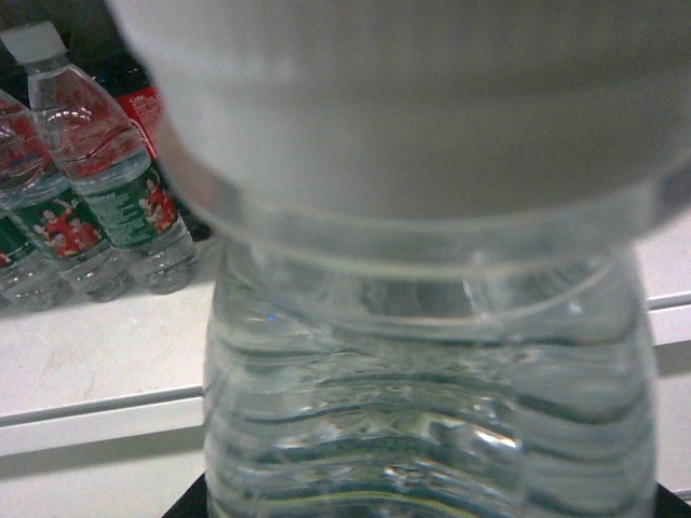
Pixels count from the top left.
A string stretched from the point at <127, 80> to the point at <187, 338> would measure 8.8 inches.
Looking through the camera, the point at <107, 292> is about 16.0 inches away.
The additional distance from the camera to the point at <67, 297>, beyond the point at <127, 80>, is 2.8 inches.
The point at <51, 249> appears at a camera distance of 14.2 inches.
The distance between the camera and the point at <187, 338> comes out to 14.7 inches.
